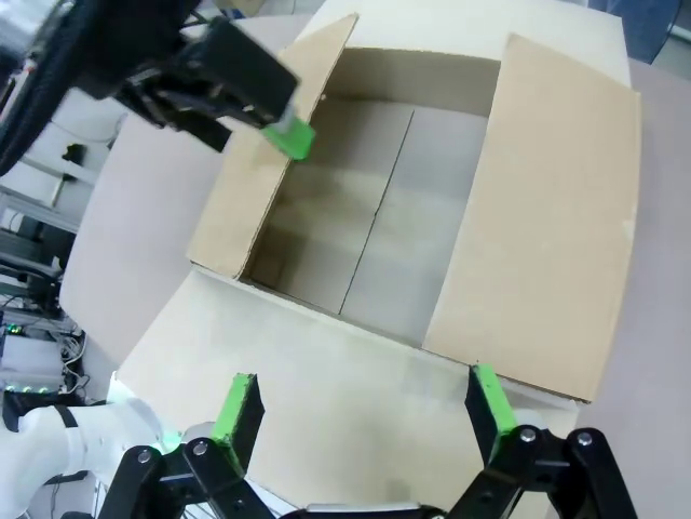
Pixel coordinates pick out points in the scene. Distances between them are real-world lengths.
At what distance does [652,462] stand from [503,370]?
0.229 meters

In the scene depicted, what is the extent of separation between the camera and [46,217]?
1.484 m

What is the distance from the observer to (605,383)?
28.7cm

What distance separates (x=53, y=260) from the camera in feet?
5.383

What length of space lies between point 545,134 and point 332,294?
0.829ft

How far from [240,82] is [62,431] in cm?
54.6

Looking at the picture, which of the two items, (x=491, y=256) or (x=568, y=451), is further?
(x=491, y=256)

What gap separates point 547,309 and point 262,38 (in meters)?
0.562

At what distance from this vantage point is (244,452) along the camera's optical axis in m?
0.111

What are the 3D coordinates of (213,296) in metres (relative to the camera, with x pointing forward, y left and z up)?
(0.322, 0.114, -0.023)

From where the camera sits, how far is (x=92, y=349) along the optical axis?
5.844 feet

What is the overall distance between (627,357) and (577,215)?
6.62 inches

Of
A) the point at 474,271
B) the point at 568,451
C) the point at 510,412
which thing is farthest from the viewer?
the point at 474,271

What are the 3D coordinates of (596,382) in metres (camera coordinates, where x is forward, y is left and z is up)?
(0.206, -0.159, -0.071)

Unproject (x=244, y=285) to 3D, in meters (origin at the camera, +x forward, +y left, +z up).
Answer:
(0.315, 0.084, -0.014)

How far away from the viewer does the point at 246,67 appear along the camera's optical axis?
16.4 centimetres

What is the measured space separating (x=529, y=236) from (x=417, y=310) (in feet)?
0.523

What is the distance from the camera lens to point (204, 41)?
0.473ft

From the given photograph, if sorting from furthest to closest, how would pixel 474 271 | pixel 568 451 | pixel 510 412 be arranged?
pixel 474 271
pixel 510 412
pixel 568 451

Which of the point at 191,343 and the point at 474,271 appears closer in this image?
the point at 474,271

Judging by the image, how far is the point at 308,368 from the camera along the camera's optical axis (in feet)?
0.881

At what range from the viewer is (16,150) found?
13.1 cm

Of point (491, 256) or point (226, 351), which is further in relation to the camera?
point (226, 351)
